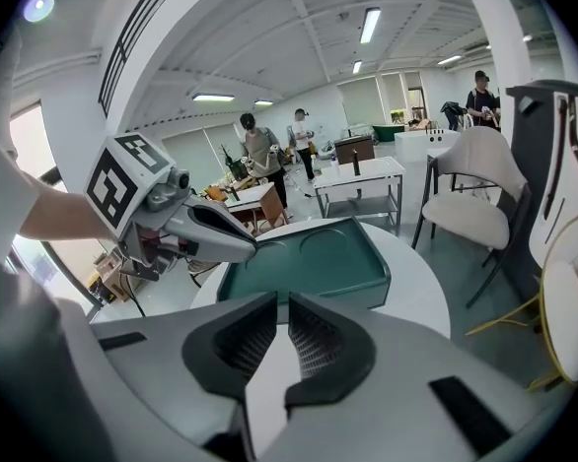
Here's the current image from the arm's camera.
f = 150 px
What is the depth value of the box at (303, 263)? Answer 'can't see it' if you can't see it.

22.4 centimetres or so.

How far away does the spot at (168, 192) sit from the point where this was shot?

12.3 centimetres from the camera.

